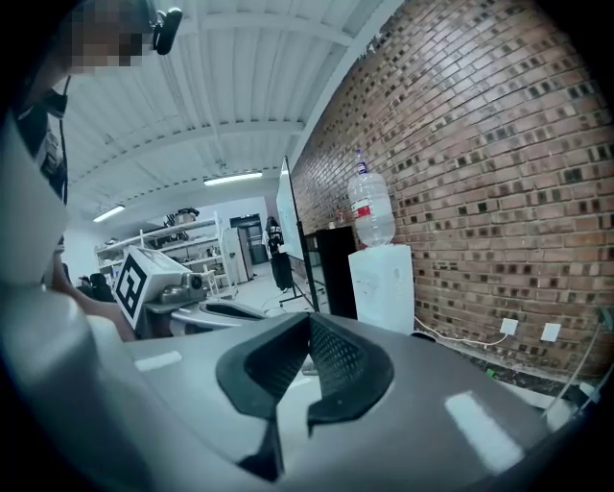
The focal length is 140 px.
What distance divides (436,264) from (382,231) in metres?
0.415

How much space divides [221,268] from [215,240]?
2.209 ft

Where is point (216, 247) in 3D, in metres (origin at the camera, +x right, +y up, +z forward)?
(-2.157, -0.087, 3.009)

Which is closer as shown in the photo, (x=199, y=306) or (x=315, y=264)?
(x=199, y=306)

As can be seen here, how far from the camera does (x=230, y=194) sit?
3.325m

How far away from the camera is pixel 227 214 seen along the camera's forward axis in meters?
3.737

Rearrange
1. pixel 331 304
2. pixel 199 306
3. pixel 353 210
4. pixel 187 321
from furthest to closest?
pixel 331 304 → pixel 353 210 → pixel 199 306 → pixel 187 321

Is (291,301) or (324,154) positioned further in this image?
(291,301)

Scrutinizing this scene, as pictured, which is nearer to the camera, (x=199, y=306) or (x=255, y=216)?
(x=199, y=306)

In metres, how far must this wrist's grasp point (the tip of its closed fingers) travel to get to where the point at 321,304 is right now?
1.537

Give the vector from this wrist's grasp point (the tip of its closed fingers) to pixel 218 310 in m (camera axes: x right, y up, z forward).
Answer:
(-0.105, -0.029, 0.045)

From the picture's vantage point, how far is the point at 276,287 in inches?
125.93

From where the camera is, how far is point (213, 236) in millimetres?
2822

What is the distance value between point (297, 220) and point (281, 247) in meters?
1.065

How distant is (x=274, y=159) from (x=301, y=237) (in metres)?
2.743

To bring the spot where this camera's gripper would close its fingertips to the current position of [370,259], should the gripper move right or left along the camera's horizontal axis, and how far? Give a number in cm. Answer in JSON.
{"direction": "right", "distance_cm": 34.0}

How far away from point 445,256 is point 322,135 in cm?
176.3

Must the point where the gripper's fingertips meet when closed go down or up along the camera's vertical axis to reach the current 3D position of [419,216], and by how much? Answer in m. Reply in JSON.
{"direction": "up", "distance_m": 0.222}

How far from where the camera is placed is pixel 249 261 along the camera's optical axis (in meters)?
4.597

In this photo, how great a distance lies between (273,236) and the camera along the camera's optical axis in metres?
2.757

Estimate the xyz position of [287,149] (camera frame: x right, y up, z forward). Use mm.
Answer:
(-473, 1947, 2687)

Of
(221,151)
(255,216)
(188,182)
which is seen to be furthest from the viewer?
(255,216)

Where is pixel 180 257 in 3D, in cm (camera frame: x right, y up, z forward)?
(-311.5, -32.3, 282.2)

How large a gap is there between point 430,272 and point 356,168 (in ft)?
3.373

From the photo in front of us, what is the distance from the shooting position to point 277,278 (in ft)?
9.276

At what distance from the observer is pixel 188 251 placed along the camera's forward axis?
9.499ft

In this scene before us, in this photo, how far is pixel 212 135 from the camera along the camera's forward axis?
61.77 inches
